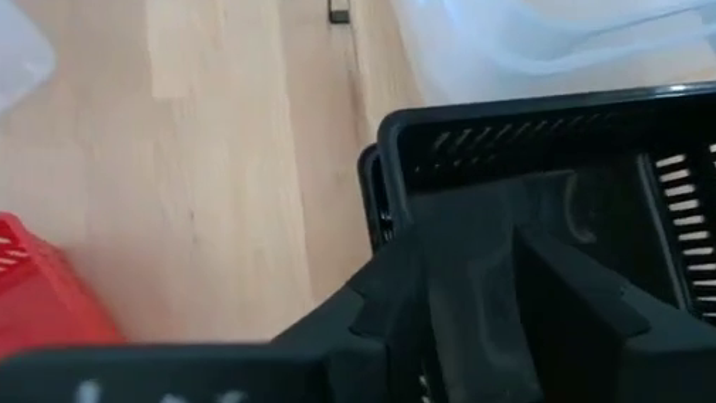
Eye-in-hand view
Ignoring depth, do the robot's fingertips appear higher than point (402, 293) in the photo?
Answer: yes
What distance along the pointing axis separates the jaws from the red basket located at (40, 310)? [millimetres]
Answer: 144 millimetres
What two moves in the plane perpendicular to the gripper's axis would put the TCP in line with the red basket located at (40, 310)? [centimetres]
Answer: 25.7 centimetres to the left, then 12.8 centimetres down
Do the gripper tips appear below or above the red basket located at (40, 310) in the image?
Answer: above
